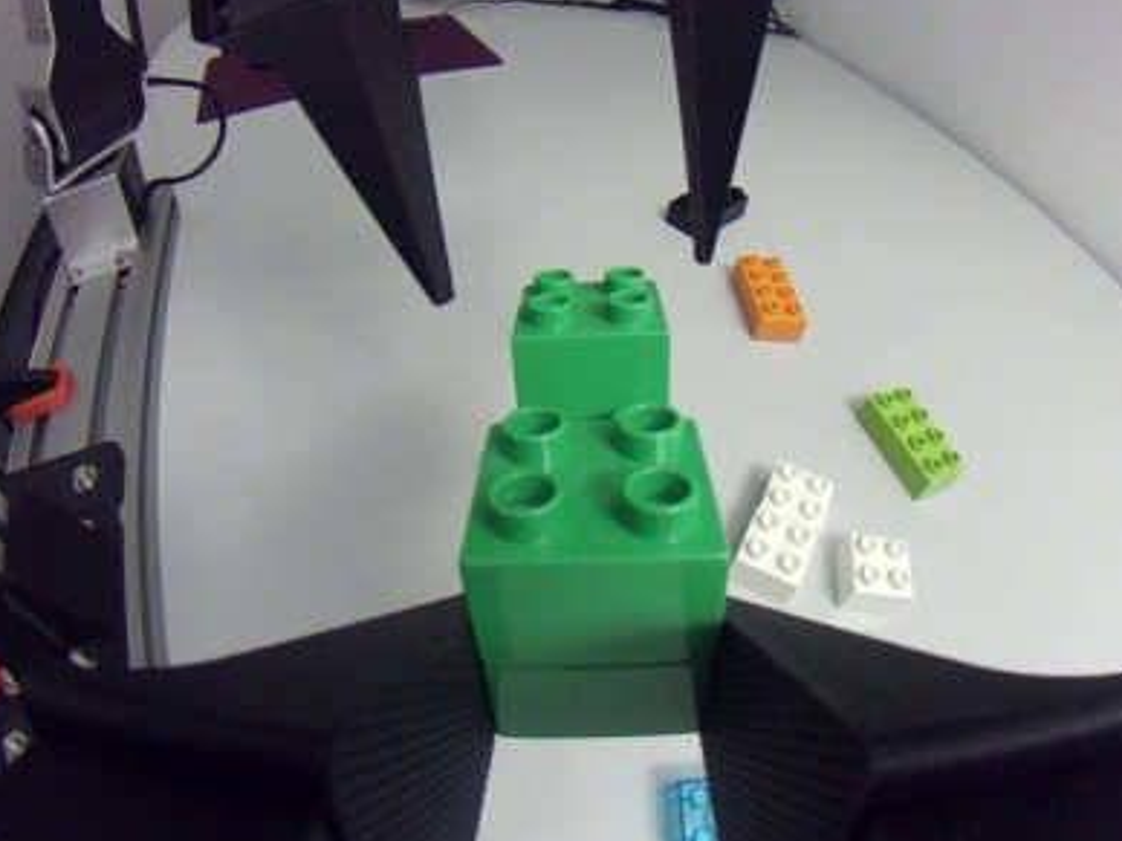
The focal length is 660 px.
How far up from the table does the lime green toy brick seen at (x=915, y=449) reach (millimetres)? 22mm
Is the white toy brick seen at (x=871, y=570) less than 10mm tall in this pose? No
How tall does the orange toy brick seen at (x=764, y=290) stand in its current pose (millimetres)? 23mm
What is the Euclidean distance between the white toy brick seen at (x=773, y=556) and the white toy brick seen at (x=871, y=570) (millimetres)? 48mm
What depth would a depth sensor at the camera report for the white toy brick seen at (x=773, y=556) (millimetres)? 279mm
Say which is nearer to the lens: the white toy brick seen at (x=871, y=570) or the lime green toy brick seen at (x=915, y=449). The white toy brick
